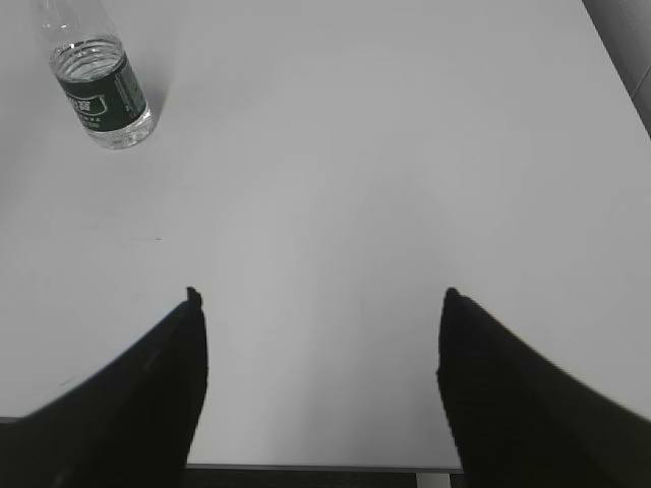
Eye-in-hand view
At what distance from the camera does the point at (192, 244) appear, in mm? Around 396mm
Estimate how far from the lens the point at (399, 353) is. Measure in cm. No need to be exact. Around 34cm
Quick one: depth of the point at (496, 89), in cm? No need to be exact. Around 50cm
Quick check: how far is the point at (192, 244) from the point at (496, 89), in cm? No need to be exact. Around 33cm
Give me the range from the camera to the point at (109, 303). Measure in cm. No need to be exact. Around 37cm
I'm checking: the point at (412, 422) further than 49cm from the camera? Nope
